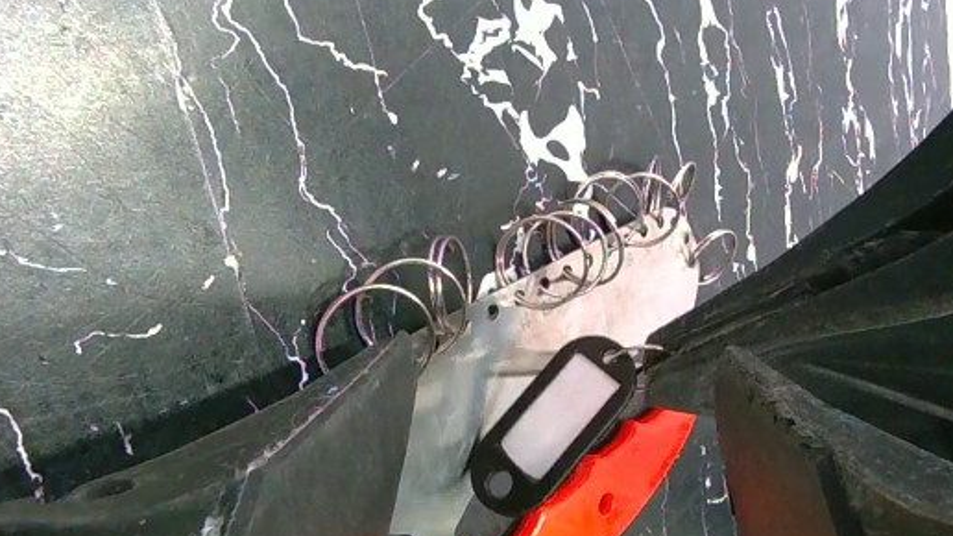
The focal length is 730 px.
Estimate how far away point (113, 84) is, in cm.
11.5
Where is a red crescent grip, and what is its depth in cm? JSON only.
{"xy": [567, 533], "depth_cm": 19.6}
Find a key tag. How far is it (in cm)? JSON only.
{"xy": [571, 403], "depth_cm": 17.2}
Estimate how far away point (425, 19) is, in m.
0.164
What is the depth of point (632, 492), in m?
0.219
